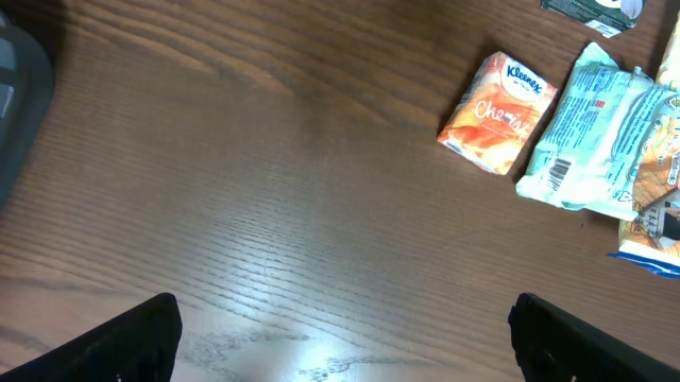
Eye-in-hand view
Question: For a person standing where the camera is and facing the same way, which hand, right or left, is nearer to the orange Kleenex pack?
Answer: right

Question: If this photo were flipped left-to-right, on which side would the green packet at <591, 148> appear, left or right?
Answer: left

